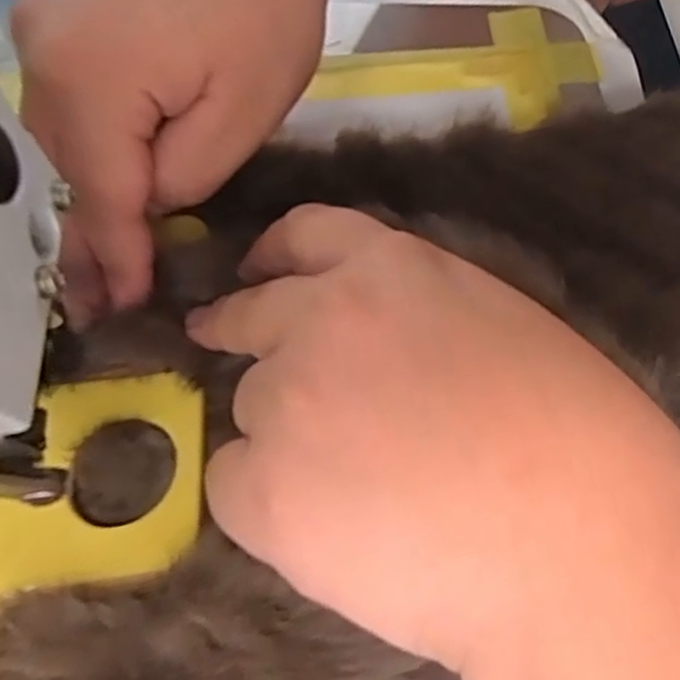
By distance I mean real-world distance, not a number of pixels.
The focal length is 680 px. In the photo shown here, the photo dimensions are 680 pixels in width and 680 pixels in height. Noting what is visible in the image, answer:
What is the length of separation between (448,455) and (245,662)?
0.286ft

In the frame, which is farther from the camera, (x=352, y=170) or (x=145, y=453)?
(x=352, y=170)

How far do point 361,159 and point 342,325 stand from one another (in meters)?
0.126

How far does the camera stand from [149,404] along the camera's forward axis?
0.239 meters

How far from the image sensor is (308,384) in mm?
152

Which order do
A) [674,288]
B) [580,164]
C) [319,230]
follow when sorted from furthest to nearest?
1. [580,164]
2. [674,288]
3. [319,230]

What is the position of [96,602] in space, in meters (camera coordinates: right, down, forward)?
(-0.062, 0.070, 0.213)

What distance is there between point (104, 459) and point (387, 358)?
0.118 m

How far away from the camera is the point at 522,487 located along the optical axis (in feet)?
0.437

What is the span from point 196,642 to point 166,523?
41 mm

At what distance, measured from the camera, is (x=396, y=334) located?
0.154 metres

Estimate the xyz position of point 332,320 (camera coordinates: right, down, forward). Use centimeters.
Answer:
(0.0, -0.5, 15.6)

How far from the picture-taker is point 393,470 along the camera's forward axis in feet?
0.461

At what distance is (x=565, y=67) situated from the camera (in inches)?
11.04

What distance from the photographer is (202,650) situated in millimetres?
194

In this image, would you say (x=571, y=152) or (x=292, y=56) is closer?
(x=292, y=56)

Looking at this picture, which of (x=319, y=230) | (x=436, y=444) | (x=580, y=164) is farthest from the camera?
(x=580, y=164)

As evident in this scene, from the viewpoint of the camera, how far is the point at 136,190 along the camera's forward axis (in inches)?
8.91

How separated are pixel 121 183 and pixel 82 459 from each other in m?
0.084

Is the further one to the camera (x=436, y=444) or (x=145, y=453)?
(x=145, y=453)

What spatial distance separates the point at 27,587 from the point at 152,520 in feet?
0.115

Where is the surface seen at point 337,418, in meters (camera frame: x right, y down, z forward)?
(0.001, 0.016, 0.147)

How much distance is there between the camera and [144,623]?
0.667ft
